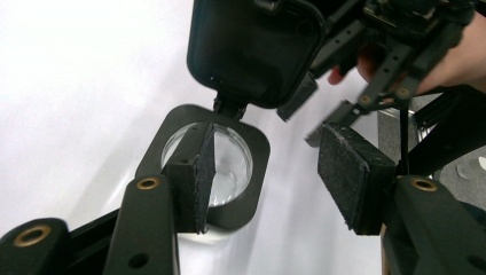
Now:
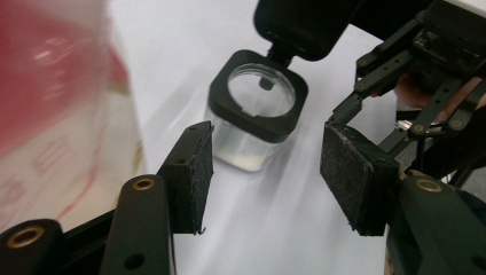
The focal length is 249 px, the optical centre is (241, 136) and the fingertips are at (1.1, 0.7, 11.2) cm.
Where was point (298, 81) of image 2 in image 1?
[256, 138]
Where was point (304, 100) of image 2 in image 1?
[266, 163]
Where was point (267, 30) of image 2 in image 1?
[210, 75]
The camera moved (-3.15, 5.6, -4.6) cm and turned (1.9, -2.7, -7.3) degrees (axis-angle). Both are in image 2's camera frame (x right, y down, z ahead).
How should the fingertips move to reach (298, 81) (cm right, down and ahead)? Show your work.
In image 1: (256, 138)
Lens distortion: small
Corrected for the turn = (256, 138) rotated by (-1.9, 2.7, 7.3) degrees = (267, 149)
Parallax in y = 149 - 81 = 68 px
Pixels from centre = 149 - 136 = 13 px
Depth = (focal length * move down - pixels from centre * move ahead) / parallax = (249 * 5.6 - 13 * (-4.6)) / 68 = (1394.4 - (-59.8)) / 68 = 1454.2 / 68 = 21.4 cm
Right of the camera = (x - centre x) * depth / focal length = (298 - 241) * 21.4 / 249 = 4.9 cm
Down from the camera = (y - centre y) * depth / focal length = (81 - 136) * 21.4 / 249 = -4.7 cm
Offset = (right, down, depth) - fingertips = (4.9, -4.7, 21.4) - (1.1, 0.7, 11.2) = (3.8, -5.4, 10.2) cm
Between the fingers? no
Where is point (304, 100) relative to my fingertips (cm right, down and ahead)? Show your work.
In image 1: (266, 163)
Lens distortion: small
Corrected for the turn = (266, 163) rotated by (-1.9, 2.7, 7.3) degrees = (274, 175)
Parallax in y = 175 - 100 = 75 px
Pixels from centre = 175 - 136 = 39 px
Depth = (focal length * move down - pixels from centre * move ahead) / parallax = (249 * 5.6 - 39 * (-4.6)) / 75 = (1394.4 - (-179.4)) / 75 = 1573.8 / 75 = 21.0 cm
Right of the camera = (x - centre x) * depth / focal length = (304 - 241) * 21.0 / 249 = 5.3 cm
Down from the camera = (y - centre y) * depth / focal length = (100 - 136) * 21.0 / 249 = -3.0 cm
Offset = (right, down, depth) - fingertips = (5.3, -3.0, 21.0) - (1.1, 0.7, 11.2) = (4.2, -3.7, 9.8) cm
Between the fingers? no
